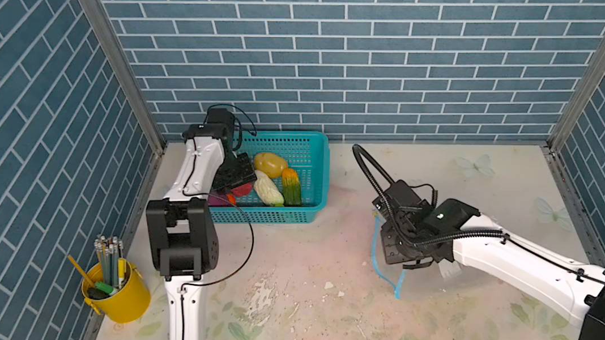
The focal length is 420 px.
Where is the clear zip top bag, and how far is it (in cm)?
(405, 279), 81.4 cm
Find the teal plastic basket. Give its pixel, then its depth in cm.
(308, 153), 114.4 cm
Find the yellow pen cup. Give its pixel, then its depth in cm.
(127, 305), 83.5 cm
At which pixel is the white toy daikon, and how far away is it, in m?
(268, 194), 1.064 m
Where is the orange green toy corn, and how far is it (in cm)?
(290, 183), 107.4 cm
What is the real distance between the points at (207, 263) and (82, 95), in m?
0.538
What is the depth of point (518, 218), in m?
1.072
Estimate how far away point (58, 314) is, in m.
0.825
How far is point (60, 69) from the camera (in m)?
0.846
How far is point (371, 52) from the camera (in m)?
1.035
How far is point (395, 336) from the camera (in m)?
0.877
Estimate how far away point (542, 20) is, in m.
0.972
